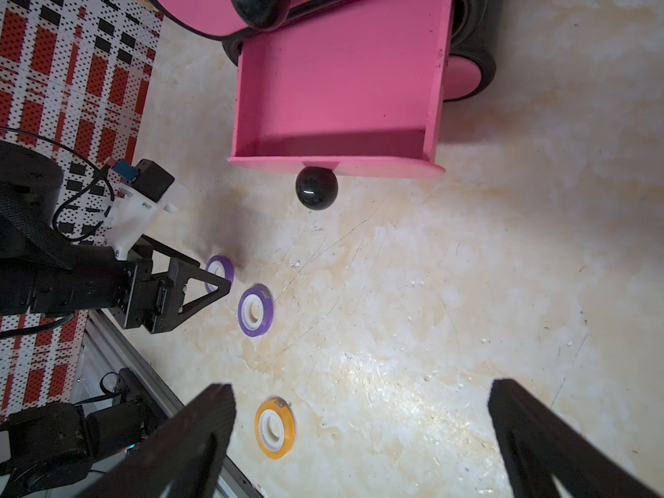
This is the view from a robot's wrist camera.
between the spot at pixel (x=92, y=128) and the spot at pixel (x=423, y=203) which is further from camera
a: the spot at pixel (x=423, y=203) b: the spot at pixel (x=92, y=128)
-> b
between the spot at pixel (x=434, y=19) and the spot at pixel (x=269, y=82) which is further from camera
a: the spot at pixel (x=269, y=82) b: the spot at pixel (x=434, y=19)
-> a
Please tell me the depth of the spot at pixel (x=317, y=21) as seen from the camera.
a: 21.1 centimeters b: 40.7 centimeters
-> a
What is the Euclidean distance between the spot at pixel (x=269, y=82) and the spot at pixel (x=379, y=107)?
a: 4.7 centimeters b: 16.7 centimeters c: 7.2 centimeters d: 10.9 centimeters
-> d
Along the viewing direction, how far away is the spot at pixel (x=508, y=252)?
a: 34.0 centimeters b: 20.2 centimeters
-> b
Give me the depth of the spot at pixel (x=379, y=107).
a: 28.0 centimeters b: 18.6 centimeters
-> b
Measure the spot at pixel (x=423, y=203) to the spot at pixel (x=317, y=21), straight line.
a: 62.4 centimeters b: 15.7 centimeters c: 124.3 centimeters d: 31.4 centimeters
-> b
